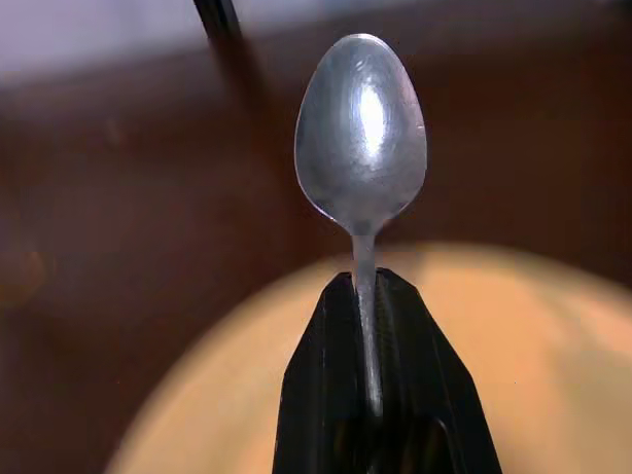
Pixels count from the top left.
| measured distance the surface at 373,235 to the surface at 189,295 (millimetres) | 138 |
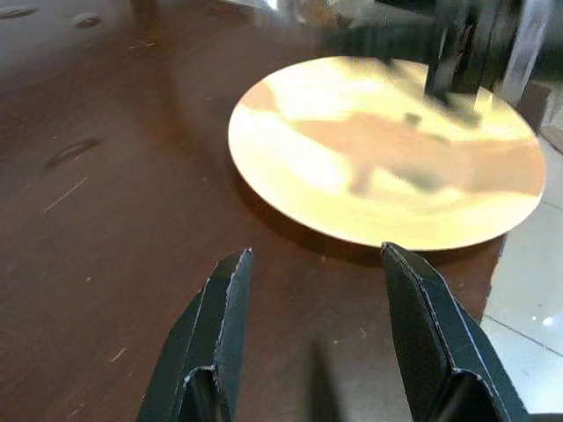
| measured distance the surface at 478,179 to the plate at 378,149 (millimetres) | 68 |
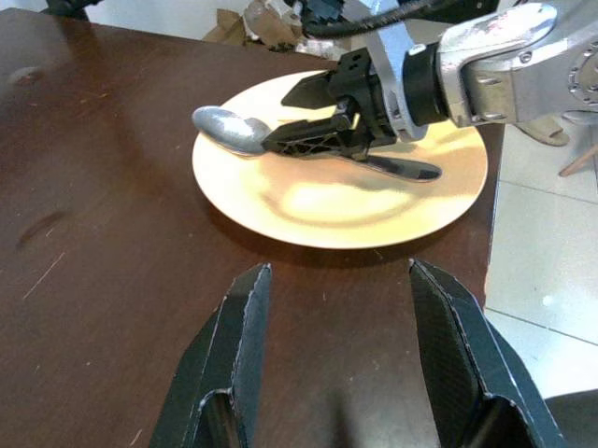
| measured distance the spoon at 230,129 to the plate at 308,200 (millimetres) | 88 |
